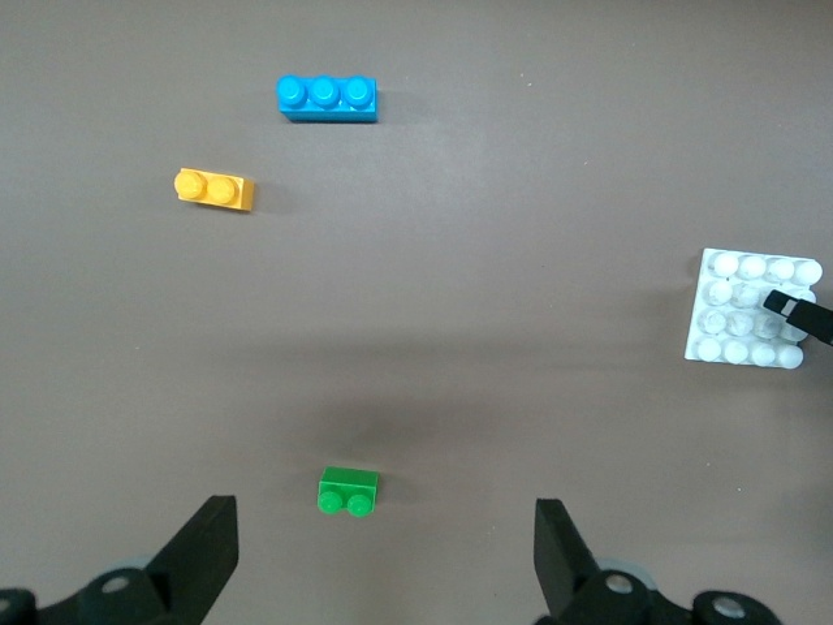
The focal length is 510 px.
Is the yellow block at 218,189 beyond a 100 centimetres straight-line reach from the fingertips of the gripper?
no

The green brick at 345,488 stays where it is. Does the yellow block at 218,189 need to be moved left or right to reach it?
right

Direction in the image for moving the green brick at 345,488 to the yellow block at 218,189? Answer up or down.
up

